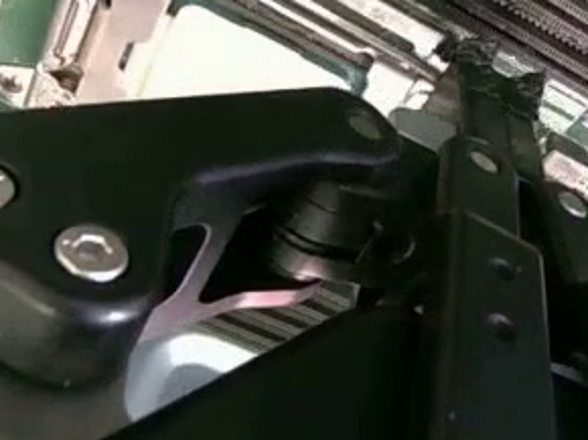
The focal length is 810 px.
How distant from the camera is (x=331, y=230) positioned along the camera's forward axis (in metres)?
0.109

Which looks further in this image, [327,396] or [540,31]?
[540,31]

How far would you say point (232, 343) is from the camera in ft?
0.814

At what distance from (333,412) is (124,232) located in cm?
2.6

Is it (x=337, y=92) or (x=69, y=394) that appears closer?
(x=69, y=394)

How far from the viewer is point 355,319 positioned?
0.085m

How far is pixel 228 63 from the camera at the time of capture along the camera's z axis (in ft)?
0.551

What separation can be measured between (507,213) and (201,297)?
4.1 cm

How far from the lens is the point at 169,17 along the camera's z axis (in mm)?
164

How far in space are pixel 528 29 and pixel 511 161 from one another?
4.3cm

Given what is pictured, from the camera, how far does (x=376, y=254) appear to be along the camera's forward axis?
11.0 centimetres

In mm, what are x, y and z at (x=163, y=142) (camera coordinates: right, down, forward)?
(-14, -9, 93)

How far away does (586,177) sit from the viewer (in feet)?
0.591

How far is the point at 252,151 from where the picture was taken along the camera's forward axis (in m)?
0.098

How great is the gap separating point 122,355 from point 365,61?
10.2 centimetres

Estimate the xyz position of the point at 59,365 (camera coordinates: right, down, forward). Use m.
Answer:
(-0.020, 0.012, 0.074)

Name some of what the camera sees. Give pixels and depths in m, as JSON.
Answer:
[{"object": "cpu", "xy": [248, 49], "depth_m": 0.164}, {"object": "cover", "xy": [134, 13], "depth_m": 0.165}]

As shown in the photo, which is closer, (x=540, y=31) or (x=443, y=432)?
(x=443, y=432)
